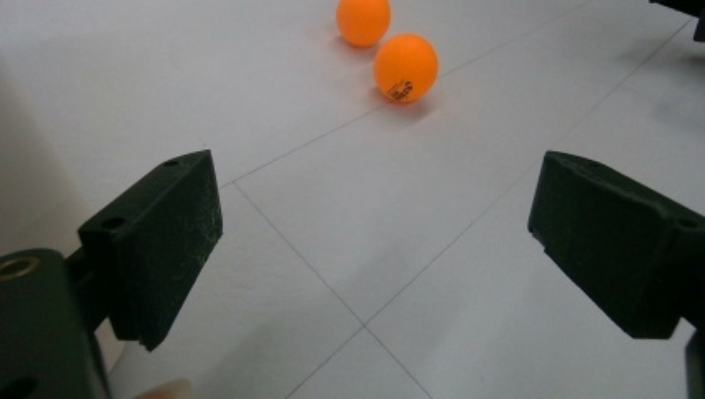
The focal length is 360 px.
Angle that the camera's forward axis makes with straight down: 40 degrees
